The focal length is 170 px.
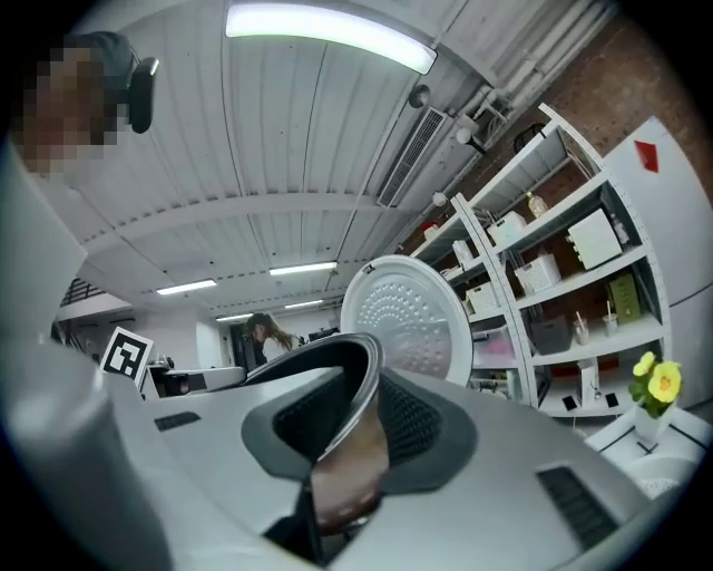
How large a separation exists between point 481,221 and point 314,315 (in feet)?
19.291

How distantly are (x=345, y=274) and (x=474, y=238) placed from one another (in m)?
3.758

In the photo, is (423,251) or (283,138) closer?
(283,138)

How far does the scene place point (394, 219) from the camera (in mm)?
2769

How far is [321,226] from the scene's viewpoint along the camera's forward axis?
2486mm

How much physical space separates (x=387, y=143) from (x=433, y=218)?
46.59 inches

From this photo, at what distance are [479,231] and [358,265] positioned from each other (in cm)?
334.2

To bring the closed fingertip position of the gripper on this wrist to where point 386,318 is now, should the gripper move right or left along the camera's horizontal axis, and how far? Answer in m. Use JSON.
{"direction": "right", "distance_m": 0.048}

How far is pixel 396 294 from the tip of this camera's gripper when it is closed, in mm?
169

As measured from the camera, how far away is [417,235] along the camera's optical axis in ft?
8.451

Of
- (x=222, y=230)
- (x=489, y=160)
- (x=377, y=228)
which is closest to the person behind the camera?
(x=489, y=160)

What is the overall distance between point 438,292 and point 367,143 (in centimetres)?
186.8

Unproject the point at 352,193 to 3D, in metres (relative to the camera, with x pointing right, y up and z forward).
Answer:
(-0.119, 1.201, 2.020)

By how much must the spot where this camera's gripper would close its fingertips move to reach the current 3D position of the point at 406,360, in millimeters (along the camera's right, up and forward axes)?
(73, -58, 127)

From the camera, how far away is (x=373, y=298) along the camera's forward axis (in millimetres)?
303

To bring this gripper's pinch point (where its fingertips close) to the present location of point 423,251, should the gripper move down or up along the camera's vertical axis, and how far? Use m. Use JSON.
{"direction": "up", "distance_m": 0.430}

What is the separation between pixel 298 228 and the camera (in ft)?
7.707

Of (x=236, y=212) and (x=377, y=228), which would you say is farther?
(x=377, y=228)

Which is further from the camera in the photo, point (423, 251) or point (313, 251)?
point (313, 251)

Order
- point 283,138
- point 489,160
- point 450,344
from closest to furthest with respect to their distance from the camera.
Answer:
point 450,344, point 283,138, point 489,160

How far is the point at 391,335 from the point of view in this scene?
269mm

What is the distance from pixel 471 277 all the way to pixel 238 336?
6656mm

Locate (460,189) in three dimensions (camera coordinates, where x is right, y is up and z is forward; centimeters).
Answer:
(119.8, 117.4, 169.9)

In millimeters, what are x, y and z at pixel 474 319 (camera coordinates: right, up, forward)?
(945, -283, 1250)

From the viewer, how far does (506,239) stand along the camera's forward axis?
3.054 ft

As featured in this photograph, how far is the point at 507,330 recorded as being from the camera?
958 millimetres

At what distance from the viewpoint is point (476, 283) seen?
172.8 cm
